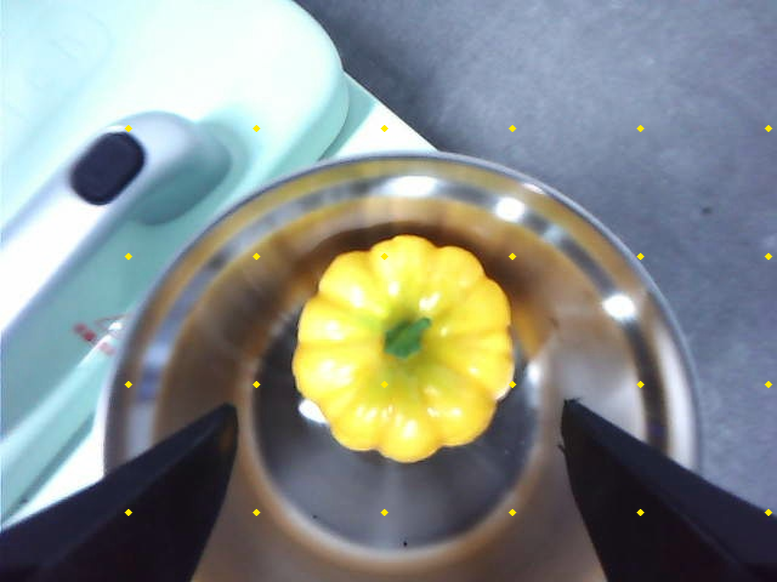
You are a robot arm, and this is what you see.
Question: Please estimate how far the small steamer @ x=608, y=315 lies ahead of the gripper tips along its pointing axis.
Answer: 3.4 cm.

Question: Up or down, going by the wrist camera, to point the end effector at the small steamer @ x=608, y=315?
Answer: Up.

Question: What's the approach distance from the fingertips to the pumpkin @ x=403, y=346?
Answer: 5.1 cm.

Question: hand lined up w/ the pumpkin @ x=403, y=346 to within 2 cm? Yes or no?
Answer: Yes.

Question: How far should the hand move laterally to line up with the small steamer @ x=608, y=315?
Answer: 5.7 cm to the right.

